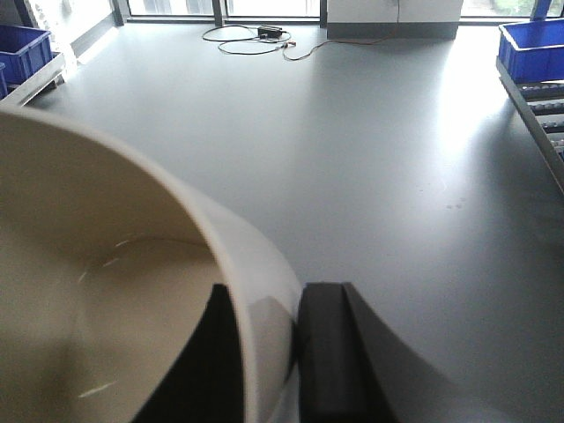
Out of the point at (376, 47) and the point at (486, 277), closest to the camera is the point at (486, 277).
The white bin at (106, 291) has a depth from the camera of 0.17 m.
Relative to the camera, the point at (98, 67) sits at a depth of 2.79 m.
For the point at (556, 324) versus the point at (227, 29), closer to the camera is the point at (556, 324).
